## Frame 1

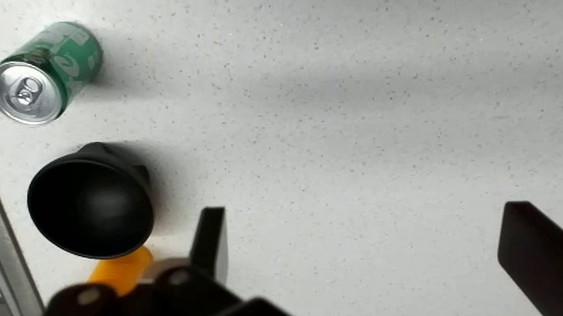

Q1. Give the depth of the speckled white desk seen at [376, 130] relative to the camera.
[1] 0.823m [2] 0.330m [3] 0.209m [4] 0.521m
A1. [4] 0.521m

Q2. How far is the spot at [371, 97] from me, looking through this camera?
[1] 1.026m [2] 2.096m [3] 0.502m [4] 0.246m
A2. [3] 0.502m

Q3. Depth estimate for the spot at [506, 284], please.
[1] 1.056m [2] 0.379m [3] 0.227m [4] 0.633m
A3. [4] 0.633m

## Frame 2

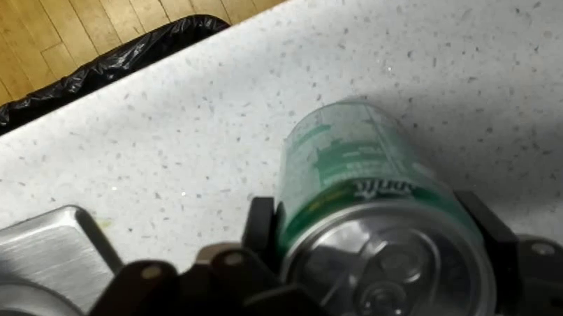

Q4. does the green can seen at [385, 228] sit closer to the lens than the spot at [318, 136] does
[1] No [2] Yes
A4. [2] Yes

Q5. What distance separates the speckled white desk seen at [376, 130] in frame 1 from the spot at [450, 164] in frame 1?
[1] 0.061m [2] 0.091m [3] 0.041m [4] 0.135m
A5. [2] 0.091m

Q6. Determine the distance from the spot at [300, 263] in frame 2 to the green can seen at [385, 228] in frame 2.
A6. 0.023m

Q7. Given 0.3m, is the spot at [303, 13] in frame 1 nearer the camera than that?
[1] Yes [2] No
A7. [2] No

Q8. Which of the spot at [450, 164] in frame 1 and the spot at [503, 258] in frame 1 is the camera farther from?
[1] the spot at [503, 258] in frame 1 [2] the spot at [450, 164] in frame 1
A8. [2] the spot at [450, 164] in frame 1

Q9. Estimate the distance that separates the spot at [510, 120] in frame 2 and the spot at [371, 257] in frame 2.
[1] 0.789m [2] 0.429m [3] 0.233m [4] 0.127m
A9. [4] 0.127m

